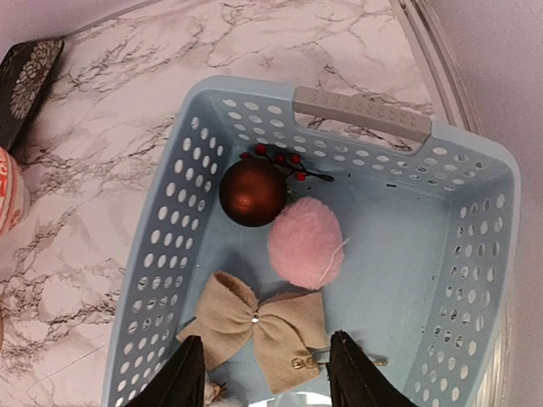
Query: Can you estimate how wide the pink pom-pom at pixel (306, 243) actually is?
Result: ~5.4 centimetres
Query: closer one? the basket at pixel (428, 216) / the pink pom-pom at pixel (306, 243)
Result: the pink pom-pom
